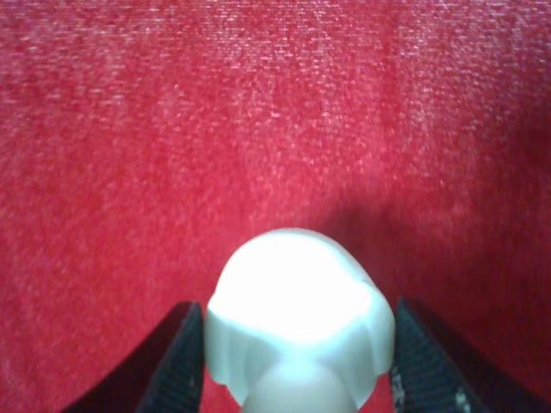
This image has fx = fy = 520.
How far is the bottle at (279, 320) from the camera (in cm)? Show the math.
True size ≈ 4.1 cm
Edges: (205, 320), (393, 320)
Apparent size = 393 - 205 = 188 px
Distance = focal length * true size / apparent size = 520 * 4.1 / 188 = 11.3 cm
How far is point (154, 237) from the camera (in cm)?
18.6
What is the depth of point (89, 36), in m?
0.163
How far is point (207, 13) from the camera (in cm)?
16.0
